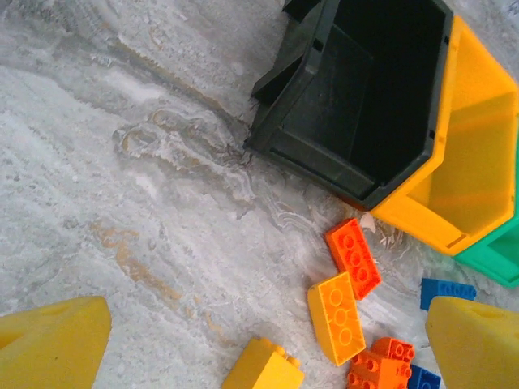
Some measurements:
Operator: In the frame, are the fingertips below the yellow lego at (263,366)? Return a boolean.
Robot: False
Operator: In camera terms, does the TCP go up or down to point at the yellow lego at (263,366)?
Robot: down
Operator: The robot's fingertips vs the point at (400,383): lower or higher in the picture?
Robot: Higher
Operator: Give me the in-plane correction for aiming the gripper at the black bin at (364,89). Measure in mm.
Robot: 96 to the right; 31 up
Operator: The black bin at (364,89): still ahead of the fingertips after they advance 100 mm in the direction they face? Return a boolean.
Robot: True
